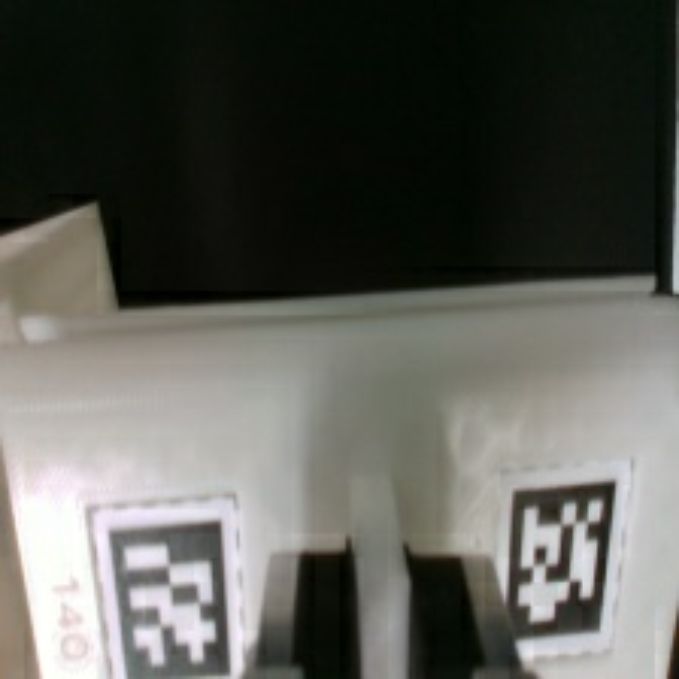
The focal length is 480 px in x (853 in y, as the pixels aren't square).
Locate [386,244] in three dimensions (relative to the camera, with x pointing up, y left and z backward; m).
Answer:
(0.016, -0.013, -0.147)

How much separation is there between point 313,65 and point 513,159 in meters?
0.062

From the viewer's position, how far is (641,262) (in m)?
0.152

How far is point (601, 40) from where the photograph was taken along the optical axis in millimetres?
140

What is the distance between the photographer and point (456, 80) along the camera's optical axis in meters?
0.140

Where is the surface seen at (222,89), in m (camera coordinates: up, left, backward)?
(0.039, 0.035, -0.137)

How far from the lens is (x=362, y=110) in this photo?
0.459ft

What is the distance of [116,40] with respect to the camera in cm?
13.3

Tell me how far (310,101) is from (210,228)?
1.44 inches

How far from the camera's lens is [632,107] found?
0.144 m

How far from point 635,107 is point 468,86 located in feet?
0.168

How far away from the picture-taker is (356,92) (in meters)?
0.139

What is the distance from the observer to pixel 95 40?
13.3 centimetres

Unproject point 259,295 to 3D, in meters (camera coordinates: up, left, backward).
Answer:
(0.007, 0.026, -0.148)

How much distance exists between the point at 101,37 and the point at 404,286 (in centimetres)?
9.5

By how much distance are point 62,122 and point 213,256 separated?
46 millimetres

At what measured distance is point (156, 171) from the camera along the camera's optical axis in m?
0.139
